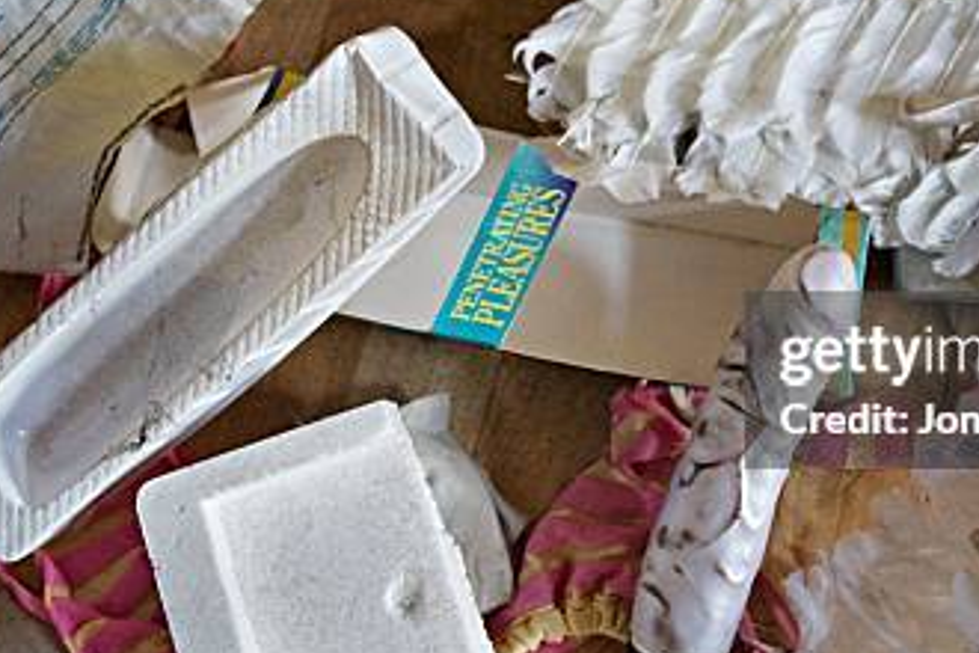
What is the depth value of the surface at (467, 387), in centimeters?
About 79.9 cm from the camera.
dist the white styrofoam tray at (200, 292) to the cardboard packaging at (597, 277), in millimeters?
148 mm or so.
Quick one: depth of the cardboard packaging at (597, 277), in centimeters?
The depth is 80.0 cm.
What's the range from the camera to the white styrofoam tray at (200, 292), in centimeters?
Its depth is about 77.0 cm.
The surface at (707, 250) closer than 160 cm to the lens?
Yes.
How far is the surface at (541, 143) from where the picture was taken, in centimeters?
Somewhere near 81.8 cm.
